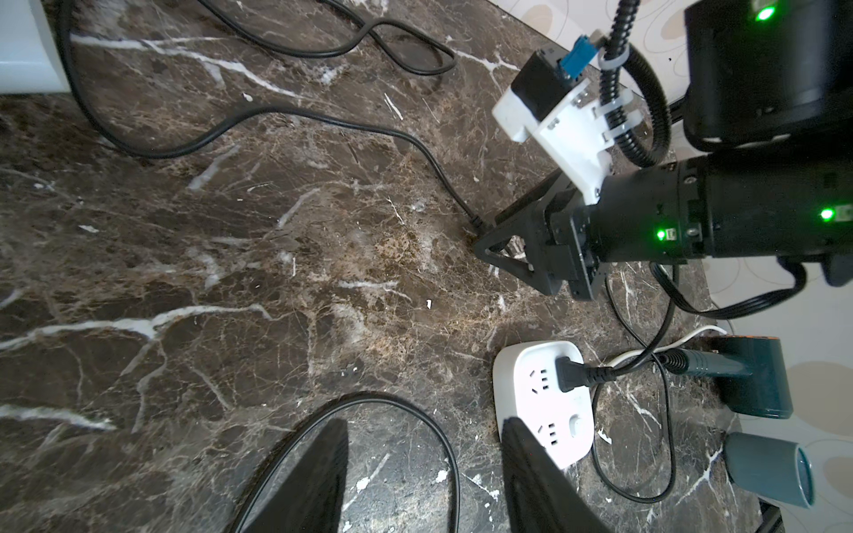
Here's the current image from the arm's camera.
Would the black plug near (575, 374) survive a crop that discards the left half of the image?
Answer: yes
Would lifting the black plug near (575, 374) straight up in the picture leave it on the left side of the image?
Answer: no
